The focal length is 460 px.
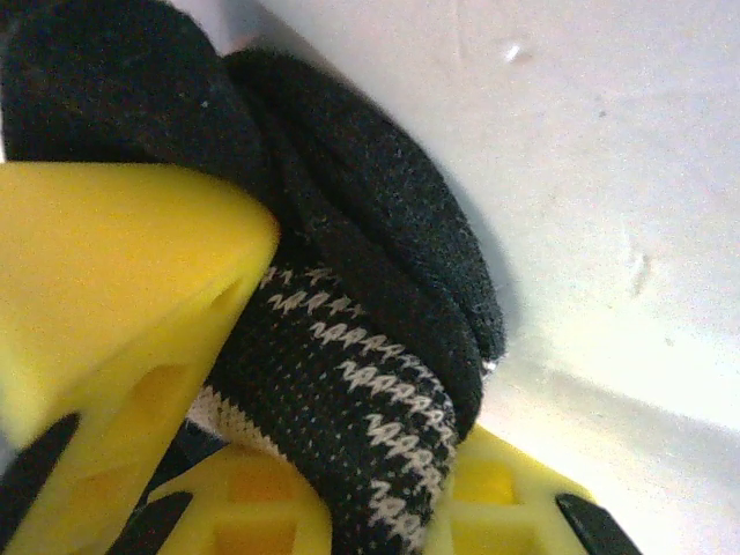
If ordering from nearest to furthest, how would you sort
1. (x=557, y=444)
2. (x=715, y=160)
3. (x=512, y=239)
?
(x=715, y=160) < (x=512, y=239) < (x=557, y=444)

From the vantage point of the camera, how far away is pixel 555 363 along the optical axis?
0.076 meters

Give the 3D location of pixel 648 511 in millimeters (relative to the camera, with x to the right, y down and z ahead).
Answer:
(55, 46, 89)

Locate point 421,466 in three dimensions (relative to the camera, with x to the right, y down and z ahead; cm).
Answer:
(0.7, 2.4, 5.8)

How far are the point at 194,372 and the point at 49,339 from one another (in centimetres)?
2.1

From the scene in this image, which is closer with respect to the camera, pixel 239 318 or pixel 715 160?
pixel 715 160

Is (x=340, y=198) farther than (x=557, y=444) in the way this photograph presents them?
No

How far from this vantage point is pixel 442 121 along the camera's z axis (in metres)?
0.056

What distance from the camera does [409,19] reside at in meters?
0.049

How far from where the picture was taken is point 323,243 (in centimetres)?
6.5

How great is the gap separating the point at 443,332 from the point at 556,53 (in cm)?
3.8

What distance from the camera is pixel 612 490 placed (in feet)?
0.310

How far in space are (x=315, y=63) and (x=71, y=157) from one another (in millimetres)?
38

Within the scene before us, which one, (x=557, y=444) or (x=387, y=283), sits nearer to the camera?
(x=387, y=283)

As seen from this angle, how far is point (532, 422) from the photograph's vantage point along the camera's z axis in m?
0.101

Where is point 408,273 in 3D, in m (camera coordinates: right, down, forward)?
(0.006, -0.001, 0.065)

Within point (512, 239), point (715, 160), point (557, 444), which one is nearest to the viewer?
point (715, 160)

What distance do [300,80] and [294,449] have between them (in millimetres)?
52

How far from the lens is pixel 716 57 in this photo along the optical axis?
0.031 m

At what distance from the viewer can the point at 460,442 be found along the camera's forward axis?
0.239 feet

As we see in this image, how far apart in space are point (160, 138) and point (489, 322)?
0.053 m

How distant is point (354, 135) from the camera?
62 mm
